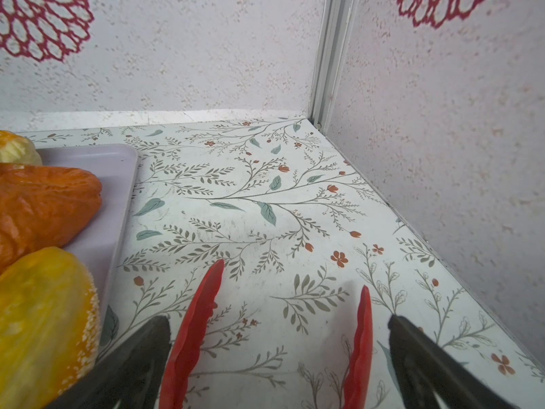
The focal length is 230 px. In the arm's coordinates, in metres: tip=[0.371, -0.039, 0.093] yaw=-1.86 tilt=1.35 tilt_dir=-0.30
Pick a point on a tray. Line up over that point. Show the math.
Tray: at (110, 161)
Spot straight below the gripper: (270, 389)
Gap right in the image ≈ -0.216 m
Gap up in the image ≈ 0.223 m
Image right, in the arm's axes = (cos(yaw), sin(yaw)) = (cos(-1.86), sin(-1.86)) = (-0.285, -0.958)
Image up, in the arm's axes = (-sin(yaw), cos(yaw)) = (0.958, -0.285)
Move = gap right * image right + gap up * image up = -0.216 * (-0.285, -0.958) + 0.223 * (0.958, -0.285) = (0.275, 0.143) m
Goal = tip + move = (0.371, -0.039) + (0.275, 0.143) = (0.646, 0.104) m
Length of the move = sqrt(0.275^2 + 0.143^2) = 0.310 m
Already lined up (within 0.02 m)? 0.310 >= 0.02, so no
